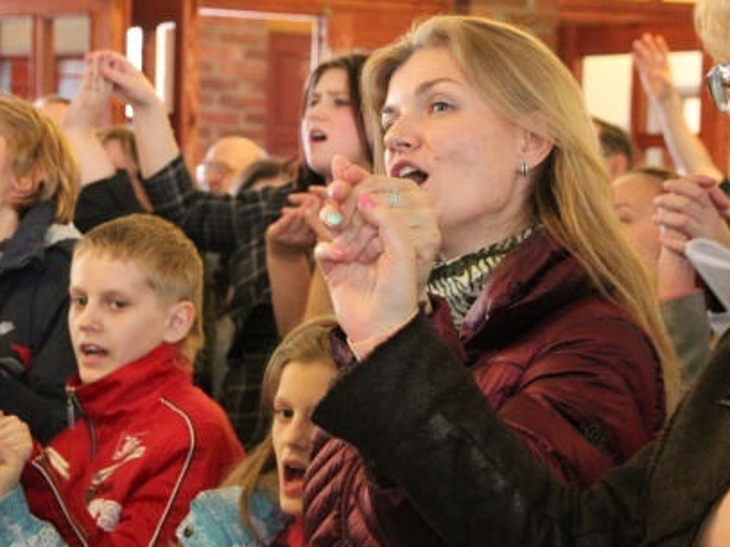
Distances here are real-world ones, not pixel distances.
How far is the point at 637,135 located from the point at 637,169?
4.08 m

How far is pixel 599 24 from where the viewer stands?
8012 millimetres

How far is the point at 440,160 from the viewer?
193 cm

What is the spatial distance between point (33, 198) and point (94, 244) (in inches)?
18.3

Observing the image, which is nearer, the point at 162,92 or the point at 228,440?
the point at 228,440

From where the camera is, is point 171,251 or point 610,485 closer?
point 610,485

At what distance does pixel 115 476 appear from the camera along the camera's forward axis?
106 inches

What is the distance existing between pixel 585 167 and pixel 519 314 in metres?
0.30

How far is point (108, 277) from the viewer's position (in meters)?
2.90

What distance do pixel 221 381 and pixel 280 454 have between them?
152cm

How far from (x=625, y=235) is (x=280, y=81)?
897 centimetres

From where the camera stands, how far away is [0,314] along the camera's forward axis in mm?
3174

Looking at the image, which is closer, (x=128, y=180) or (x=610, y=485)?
(x=610, y=485)

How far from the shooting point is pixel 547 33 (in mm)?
7838

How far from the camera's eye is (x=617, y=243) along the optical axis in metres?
2.01

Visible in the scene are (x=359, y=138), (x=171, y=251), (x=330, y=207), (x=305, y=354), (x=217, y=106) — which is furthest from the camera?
(x=217, y=106)

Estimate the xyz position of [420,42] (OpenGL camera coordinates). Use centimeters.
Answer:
(7, 29, -204)

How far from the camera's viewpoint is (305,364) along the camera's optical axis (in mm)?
2446

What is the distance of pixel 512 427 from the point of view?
5.31 feet

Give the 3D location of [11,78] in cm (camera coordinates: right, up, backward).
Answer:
(-152, 84, -692)

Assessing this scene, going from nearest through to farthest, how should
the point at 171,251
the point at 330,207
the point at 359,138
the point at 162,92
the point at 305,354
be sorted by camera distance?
the point at 330,207 < the point at 305,354 < the point at 171,251 < the point at 359,138 < the point at 162,92

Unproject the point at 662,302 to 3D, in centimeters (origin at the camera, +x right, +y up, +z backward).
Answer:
(55, -5, -298)

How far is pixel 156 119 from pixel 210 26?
6712mm
